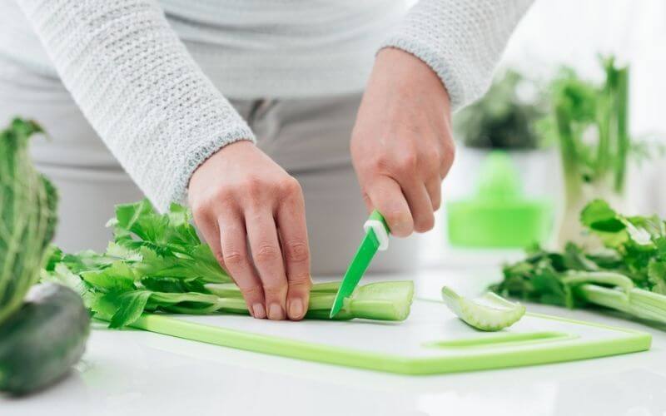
**Question:** What's the spatial distance between the knife at x=362, y=257 and the celery stalk at x=353, y=306? Use a full sentence.
**Answer:** The straight-line distance between the knife at x=362, y=257 and the celery stalk at x=353, y=306 is 4.3 cm.

**Question:** Could you estimate how far the cutting board at x=408, y=341 is from the camera? Use a full sentence.
**Answer:** Seen from the camera, the cutting board at x=408, y=341 lies at a depth of 86.0 cm.

**Question:** what is distance of point x=229, y=120 to the camera
Use a full sentence.
**Answer:** Point x=229, y=120 sits 100.0 cm from the camera.

**Question:** What is the distance between the camera and the knife? Use a full sentence.
**Answer:** From the viewpoint of this photo, the knife is 96.0 cm away.

**Question:** Give me the range from the camera to the celery stalk at x=353, y=306. Use a full sentence.
**Answer:** From the lens, the celery stalk at x=353, y=306 is about 94.7 cm away.

**Question:** Find the depth of point x=281, y=34. Use a full sentence.
**Answer:** Looking through the camera, point x=281, y=34 is about 135.5 cm away.

